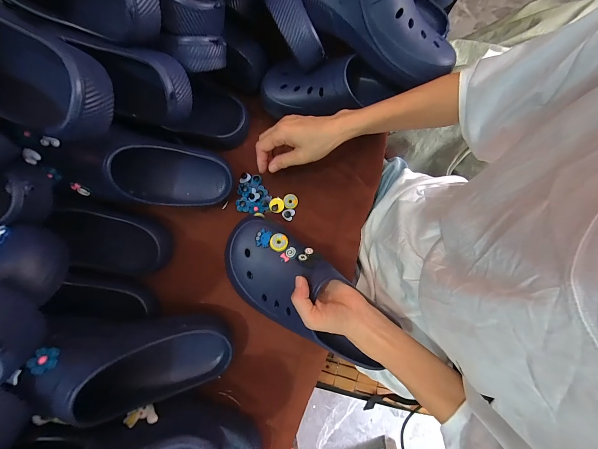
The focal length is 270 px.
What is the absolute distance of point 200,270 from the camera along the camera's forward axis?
1.446ft

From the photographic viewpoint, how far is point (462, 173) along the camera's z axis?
0.785 metres

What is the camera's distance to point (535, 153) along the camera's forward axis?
0.795 ft

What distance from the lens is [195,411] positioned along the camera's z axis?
0.376m

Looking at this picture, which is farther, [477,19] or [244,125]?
[477,19]

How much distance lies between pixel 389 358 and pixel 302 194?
0.267 m

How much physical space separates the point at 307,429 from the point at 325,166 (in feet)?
3.237

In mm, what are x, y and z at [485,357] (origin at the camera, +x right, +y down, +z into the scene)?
(164, 117, 238)

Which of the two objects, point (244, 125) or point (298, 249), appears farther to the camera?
point (244, 125)

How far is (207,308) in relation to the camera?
1.388ft

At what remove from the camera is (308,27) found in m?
0.363

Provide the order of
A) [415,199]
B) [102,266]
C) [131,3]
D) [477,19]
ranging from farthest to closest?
[477,19] > [415,199] > [102,266] > [131,3]

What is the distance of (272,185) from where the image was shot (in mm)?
455

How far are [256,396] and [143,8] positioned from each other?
0.511 metres

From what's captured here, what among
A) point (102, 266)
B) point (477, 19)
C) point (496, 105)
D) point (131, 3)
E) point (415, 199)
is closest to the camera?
point (131, 3)

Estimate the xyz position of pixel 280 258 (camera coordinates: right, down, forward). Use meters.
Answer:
(-0.024, 0.046, 0.361)

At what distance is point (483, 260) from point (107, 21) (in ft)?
1.651

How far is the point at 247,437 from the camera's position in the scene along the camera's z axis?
37.2 cm

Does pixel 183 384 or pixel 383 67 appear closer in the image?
pixel 183 384

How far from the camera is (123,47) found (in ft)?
1.058

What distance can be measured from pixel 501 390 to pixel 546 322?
0.088m

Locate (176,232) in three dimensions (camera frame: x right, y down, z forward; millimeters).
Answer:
(-201, 13, 446)

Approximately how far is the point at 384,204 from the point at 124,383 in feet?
1.547
